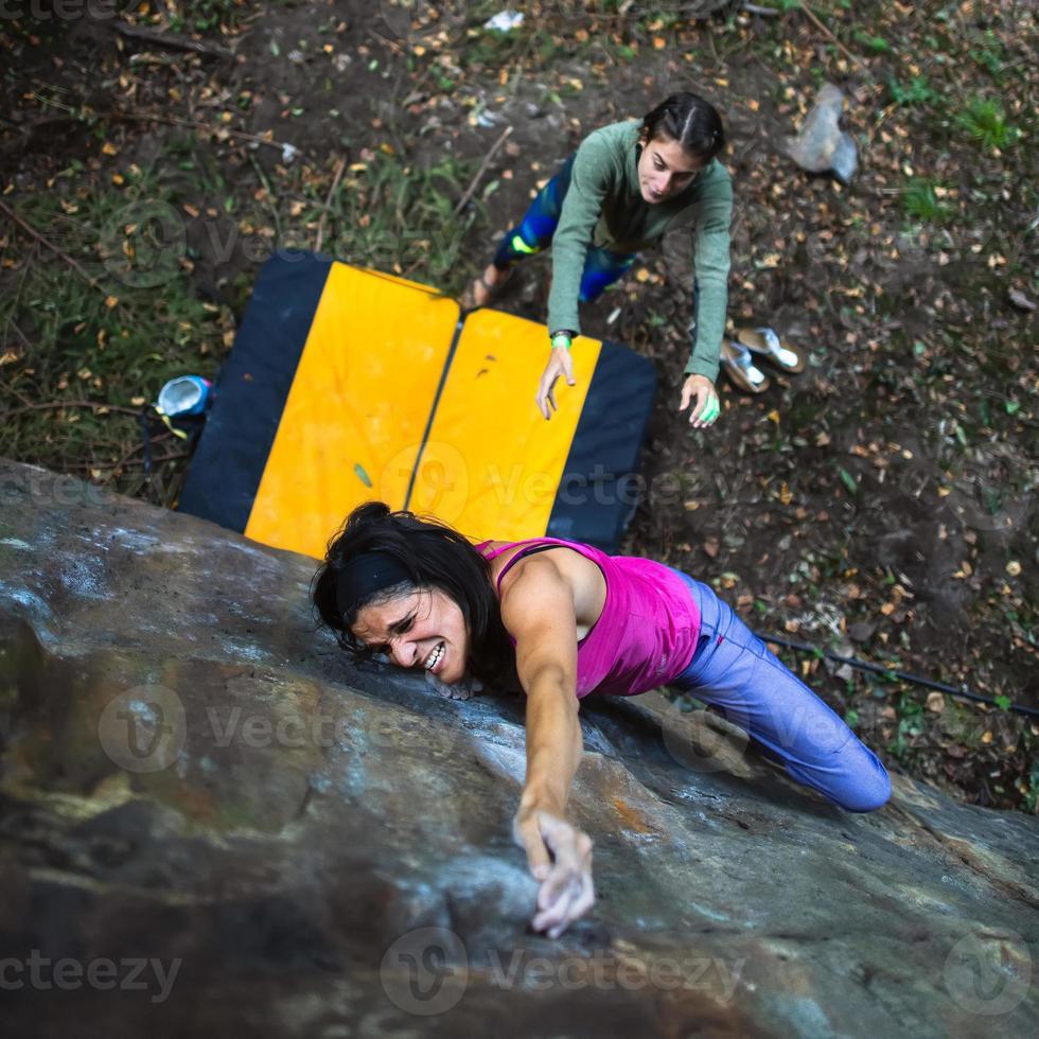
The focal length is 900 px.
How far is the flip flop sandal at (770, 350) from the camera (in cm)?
432.8
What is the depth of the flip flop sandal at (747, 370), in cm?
425.8
